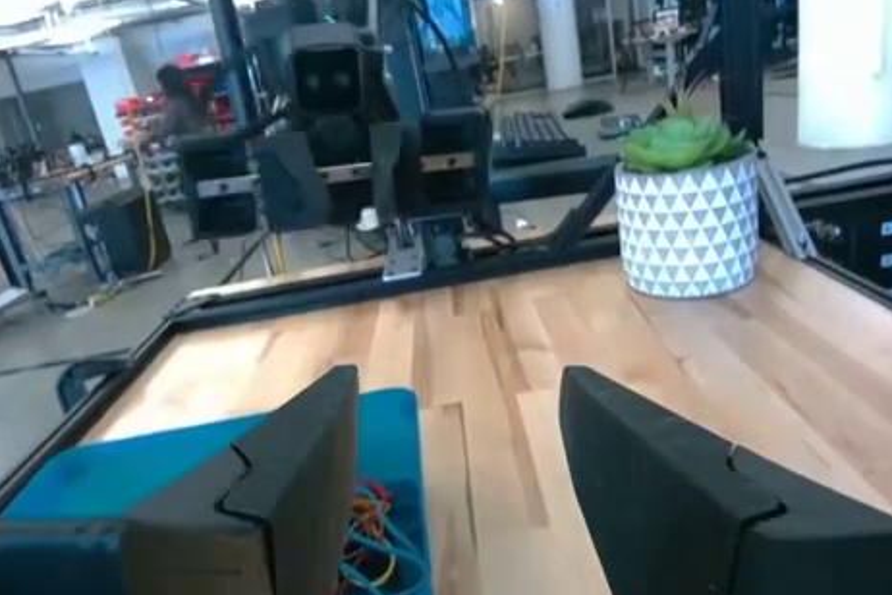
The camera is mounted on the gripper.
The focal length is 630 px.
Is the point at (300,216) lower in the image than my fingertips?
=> no
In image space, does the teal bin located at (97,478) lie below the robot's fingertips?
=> yes
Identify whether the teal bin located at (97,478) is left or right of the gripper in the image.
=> left
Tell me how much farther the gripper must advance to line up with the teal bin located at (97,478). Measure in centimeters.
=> 26.8
